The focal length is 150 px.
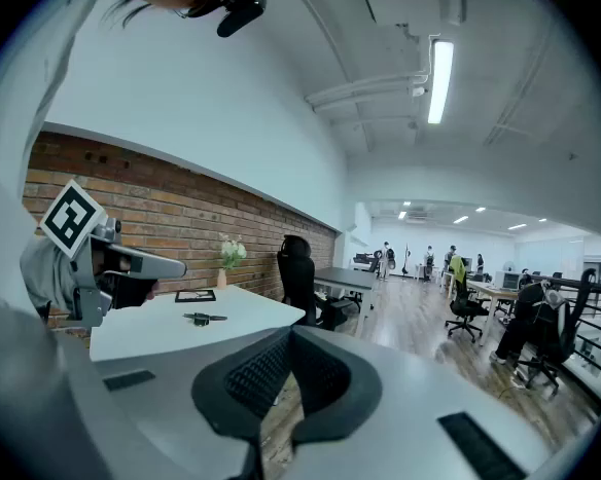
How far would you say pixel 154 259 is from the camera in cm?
15.1

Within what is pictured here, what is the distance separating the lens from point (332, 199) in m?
2.365

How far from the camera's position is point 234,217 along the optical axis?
1.019 m

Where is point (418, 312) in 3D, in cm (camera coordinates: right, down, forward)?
(218.2, 131.2, 231.2)

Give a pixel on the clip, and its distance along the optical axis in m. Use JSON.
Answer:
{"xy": [203, 318], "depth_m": 0.469}

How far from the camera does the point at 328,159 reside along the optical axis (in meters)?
2.161

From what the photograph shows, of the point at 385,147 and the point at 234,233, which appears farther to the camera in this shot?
the point at 385,147

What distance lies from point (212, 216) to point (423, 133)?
11.269ft

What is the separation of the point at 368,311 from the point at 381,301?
0.742 meters

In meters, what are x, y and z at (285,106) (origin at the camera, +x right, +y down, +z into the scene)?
(-0.127, -1.237, 1.195)

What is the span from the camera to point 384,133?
2323mm

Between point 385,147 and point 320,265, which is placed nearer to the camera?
point 320,265

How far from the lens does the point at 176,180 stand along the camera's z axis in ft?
2.183

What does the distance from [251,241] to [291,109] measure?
51.94 inches

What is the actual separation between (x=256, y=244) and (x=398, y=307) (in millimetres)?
2966

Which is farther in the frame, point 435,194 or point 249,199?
point 435,194

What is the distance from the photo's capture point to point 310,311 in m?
1.096

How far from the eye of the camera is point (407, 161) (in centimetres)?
242.8
